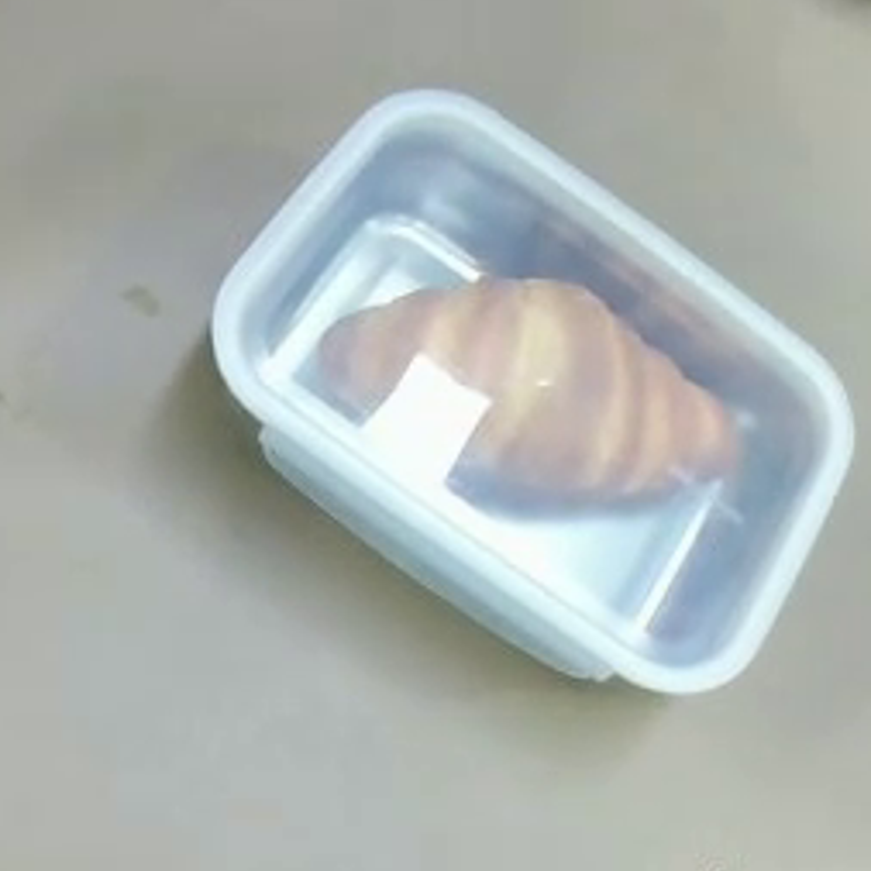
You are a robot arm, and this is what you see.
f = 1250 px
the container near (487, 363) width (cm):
14
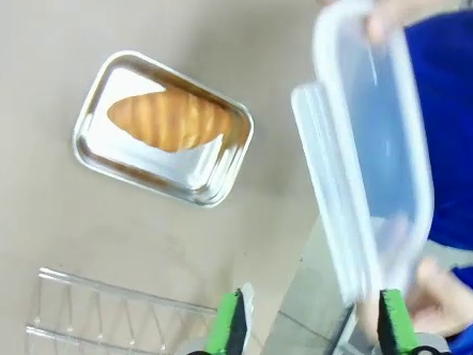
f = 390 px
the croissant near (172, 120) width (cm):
7
